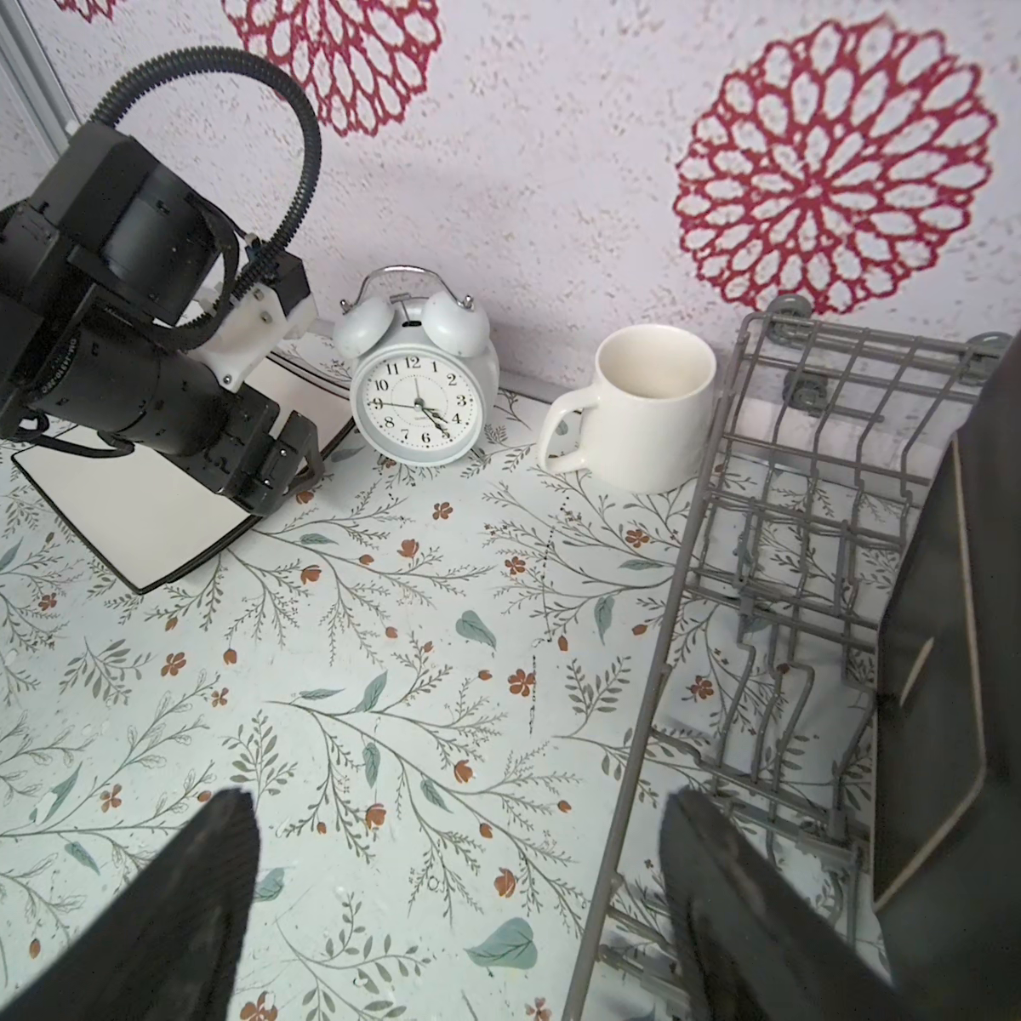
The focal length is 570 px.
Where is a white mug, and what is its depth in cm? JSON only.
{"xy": [645, 406], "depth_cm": 37.4}
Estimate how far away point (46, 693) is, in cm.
38.7
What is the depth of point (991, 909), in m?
0.15
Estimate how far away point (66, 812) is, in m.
0.34
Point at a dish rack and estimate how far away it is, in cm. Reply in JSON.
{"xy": [843, 406], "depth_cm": 43.1}
